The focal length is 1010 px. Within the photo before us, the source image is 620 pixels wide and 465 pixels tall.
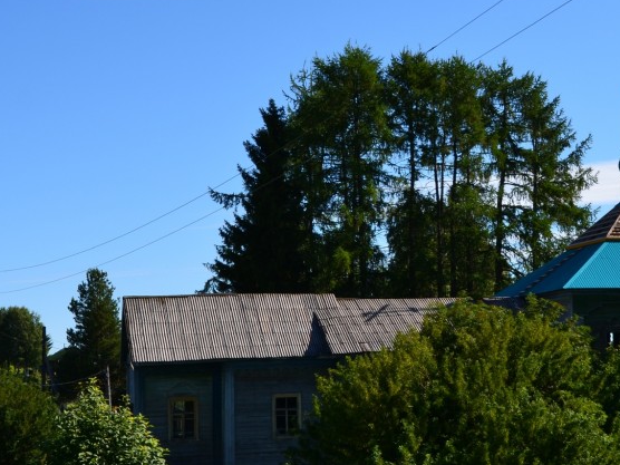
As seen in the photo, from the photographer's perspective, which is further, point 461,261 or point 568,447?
point 461,261

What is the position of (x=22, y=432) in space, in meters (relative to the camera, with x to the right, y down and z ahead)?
(-7.75, 5.44, 28.46)

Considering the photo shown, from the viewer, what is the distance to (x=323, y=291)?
4093cm

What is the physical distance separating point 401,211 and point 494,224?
4.05 meters

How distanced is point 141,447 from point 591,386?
25.0 ft

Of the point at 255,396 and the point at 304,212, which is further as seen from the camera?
the point at 304,212

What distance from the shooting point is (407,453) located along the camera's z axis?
13.8 m

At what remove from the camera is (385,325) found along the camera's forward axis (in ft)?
91.4

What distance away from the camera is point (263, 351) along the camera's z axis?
26.4 m

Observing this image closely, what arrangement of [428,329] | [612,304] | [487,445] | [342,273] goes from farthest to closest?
[342,273] → [612,304] → [428,329] → [487,445]

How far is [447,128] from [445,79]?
2.04 meters

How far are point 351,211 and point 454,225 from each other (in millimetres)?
4204

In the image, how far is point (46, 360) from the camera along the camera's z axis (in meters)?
74.7

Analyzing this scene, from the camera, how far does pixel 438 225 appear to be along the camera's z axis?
4121 centimetres

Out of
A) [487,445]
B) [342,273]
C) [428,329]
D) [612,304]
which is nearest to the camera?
[487,445]

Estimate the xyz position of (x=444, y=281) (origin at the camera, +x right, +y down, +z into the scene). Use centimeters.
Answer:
(549, 201, 4108)

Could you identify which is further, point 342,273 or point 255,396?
point 342,273

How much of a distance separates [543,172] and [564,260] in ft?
50.7

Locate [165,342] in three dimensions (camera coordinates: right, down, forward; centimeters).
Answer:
(-366, 283, 2645)

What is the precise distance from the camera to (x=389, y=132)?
41.0m

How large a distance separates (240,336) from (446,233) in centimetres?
1663

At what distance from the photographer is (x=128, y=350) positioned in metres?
28.6

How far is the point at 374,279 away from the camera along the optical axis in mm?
41746
